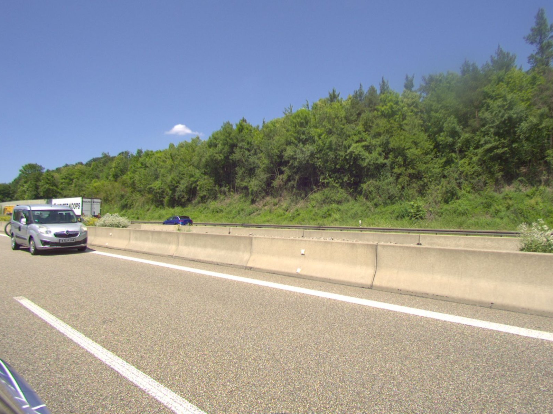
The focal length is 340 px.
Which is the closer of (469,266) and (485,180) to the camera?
(469,266)

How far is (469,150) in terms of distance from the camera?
3255cm

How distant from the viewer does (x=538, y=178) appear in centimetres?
2922

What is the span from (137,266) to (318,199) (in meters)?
33.7

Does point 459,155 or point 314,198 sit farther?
point 314,198

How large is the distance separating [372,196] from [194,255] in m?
29.1

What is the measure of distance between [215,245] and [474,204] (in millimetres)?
27299

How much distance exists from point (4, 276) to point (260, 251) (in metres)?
6.29

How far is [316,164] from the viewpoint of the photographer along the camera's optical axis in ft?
141

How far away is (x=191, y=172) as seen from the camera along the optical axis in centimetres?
6037

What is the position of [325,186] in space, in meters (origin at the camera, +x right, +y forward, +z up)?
(6.19, 43.37, 2.54)

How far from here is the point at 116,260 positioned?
36.4ft

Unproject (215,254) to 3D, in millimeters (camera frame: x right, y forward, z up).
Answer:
(-1735, 9801, -1304)

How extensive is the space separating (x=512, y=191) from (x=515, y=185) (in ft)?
4.83

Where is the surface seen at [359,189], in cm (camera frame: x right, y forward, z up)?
(983, 4049, 195)

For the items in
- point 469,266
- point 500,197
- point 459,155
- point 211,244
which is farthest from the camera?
point 459,155

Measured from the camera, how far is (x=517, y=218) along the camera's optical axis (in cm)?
2595

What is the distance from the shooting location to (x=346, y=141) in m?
41.4

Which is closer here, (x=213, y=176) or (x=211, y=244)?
(x=211, y=244)

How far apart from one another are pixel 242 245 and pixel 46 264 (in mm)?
6190

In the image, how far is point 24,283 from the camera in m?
7.51

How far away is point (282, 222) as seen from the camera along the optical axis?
133 ft

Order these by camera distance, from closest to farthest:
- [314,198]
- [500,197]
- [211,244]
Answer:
1. [211,244]
2. [500,197]
3. [314,198]
